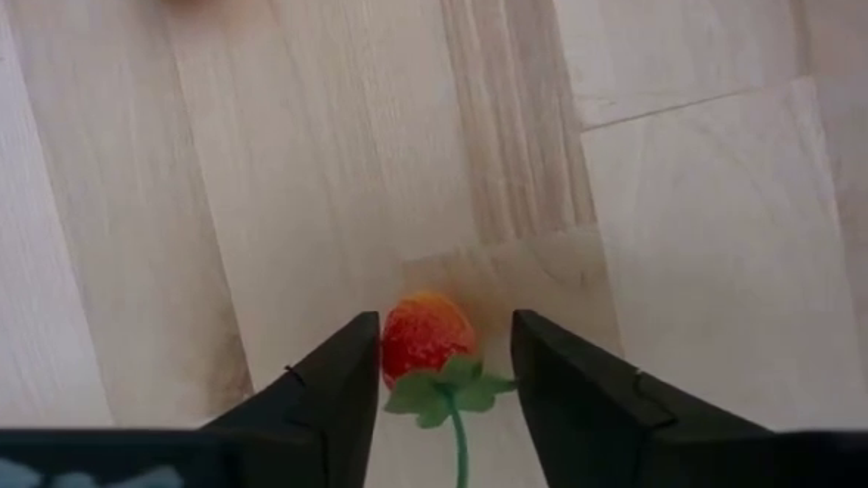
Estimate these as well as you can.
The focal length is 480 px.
How far is it from the fingertips to the small red stemmed strawberry seen at (436, 379)?
0.5 in.
